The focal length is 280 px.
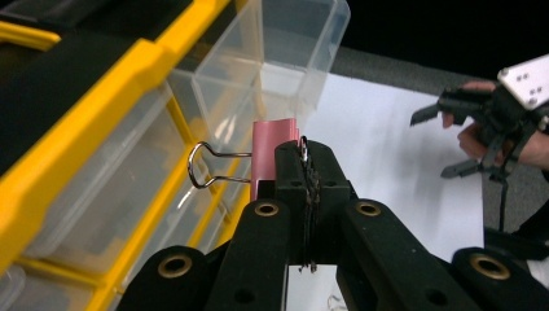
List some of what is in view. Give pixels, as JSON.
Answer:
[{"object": "pink clip", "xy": [268, 144]}]

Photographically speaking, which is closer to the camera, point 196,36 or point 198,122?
point 196,36

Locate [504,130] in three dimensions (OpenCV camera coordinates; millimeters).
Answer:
(284, -32, 344)

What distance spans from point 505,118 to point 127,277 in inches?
17.14

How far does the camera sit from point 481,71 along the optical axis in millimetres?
1260

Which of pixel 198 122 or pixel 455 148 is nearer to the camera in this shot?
pixel 198 122

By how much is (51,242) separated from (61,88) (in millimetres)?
78

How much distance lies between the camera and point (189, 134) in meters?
0.231

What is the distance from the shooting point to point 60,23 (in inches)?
7.05

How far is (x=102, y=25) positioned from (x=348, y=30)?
138.4 cm

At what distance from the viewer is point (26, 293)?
0.140 metres

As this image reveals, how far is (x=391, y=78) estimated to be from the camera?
53.66 inches

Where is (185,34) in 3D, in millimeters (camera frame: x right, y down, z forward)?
(-58, -79, 183)

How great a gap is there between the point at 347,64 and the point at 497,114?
116.1cm

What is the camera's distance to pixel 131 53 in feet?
0.526

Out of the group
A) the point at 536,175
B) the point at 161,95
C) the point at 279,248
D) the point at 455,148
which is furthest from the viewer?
the point at 536,175

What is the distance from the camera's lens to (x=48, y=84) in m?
0.148

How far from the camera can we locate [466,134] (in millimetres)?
408
